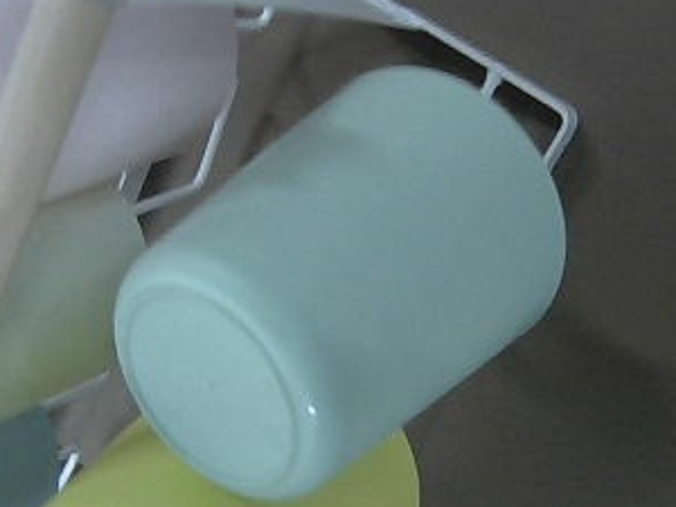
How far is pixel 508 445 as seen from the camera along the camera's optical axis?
0.346 m

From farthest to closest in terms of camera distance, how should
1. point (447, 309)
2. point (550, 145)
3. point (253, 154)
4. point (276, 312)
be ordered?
point (253, 154) → point (550, 145) → point (447, 309) → point (276, 312)

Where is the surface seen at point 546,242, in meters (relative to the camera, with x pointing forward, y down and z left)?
(0.235, -0.002, -0.047)

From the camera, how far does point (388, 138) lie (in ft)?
0.727

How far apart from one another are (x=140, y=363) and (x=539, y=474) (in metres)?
0.176

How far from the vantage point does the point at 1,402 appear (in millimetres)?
245

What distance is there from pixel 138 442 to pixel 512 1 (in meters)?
0.180

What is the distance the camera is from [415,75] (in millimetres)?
241

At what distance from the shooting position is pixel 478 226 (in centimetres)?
21.9

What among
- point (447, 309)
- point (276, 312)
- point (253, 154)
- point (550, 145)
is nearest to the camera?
point (276, 312)

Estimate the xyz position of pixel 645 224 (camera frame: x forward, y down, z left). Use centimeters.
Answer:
(32.0, -0.9, -9.4)

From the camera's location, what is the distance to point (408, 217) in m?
0.209

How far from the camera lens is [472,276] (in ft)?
0.709

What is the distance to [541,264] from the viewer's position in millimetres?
235

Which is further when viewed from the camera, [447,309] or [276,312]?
[447,309]

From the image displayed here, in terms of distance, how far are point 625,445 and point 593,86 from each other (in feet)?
0.371

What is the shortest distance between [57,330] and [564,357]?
0.165m

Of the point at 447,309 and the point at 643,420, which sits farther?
the point at 643,420

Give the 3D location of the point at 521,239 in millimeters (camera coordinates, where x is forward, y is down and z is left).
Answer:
(227, -3, -40)

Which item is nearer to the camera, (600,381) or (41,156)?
(41,156)

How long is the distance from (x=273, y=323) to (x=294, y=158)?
4.5cm

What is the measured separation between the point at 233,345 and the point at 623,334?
173mm

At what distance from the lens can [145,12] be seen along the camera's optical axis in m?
0.243
